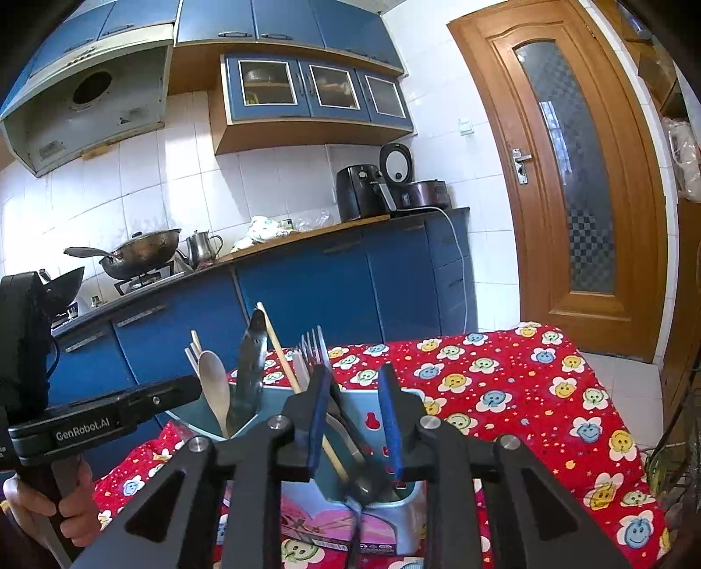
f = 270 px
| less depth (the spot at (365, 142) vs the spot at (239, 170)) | The spot at (239, 170) |
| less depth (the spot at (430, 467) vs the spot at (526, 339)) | The spot at (430, 467) |
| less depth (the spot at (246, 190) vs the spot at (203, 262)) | The spot at (203, 262) |
